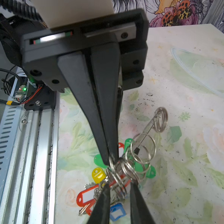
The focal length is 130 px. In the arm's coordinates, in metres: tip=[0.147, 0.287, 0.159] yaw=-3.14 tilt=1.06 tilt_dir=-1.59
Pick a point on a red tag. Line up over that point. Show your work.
Red tag: pixel (86, 195)
Going straight down, the gripper lands at: (118, 190)
Gap right in the picture ≈ -0.053 m
Gap up in the picture ≈ 0.008 m (measured in the arm's xy plane; from this camera angle, the point appears below the landing spot)
Picture right, in the arm's axes = (cos(yaw), sin(yaw)) = (cos(-3.14), sin(-3.14)) = (-1.000, -0.002)
Picture up, in the arm's axes = (-sin(yaw), cos(yaw)) = (0.002, -1.000)
Move = gap right × picture right + gap up × picture up = -0.053 × (-1.000, -0.002) + 0.008 × (0.002, -1.000) = (0.053, -0.008) m
New position = tip + move = (0.147, 0.287) + (0.053, -0.008) = (0.200, 0.279) m
Distance to move = √(0.053² + (-0.008)²) = 0.054 m
Lined up before the move (within 0.02 m)? 0.054 ≥ 0.02, so no
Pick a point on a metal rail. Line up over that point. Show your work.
Metal rail: pixel (37, 155)
Going straight down, the gripper lands at: (118, 190)
Gap right in the picture ≈ -0.165 m
Gap up in the picture ≈ 0.077 m
Picture right, in the arm's axes = (cos(yaw), sin(yaw)) = (cos(-3.14), sin(-3.14)) = (-1.000, -0.002)
Picture up, in the arm's axes = (-sin(yaw), cos(yaw)) = (0.002, -1.000)
Move = gap right × picture right + gap up × picture up = -0.165 × (-1.000, -0.002) + 0.077 × (0.002, -1.000) = (0.165, -0.077) m
New position = tip + move = (0.147, 0.287) + (0.165, -0.077) = (0.312, 0.210) m
Distance to move = √(0.165² + (-0.077)²) = 0.182 m
Lined up before the move (within 0.02 m)? 0.182 ≥ 0.02, so no
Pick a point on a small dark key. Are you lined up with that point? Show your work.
Small dark key: pixel (83, 211)
Going straight down, the gripper lands at: (118, 190)
Gap right in the picture ≈ -0.055 m
Gap up in the picture ≈ -0.014 m
Picture right, in the arm's axes = (cos(yaw), sin(yaw)) = (cos(-3.14), sin(-3.14)) = (-1.000, -0.002)
Picture up, in the arm's axes = (-sin(yaw), cos(yaw)) = (0.002, -1.000)
Move = gap right × picture right + gap up × picture up = -0.055 × (-1.000, -0.002) + (-0.014) × (0.002, -1.000) = (0.055, 0.014) m
New position = tip + move = (0.147, 0.287) + (0.055, 0.014) = (0.202, 0.301) m
Distance to move = √(0.055² + 0.014²) = 0.057 m
Lined up (within 0.02 m)? 0.057 ≥ 0.02, so no
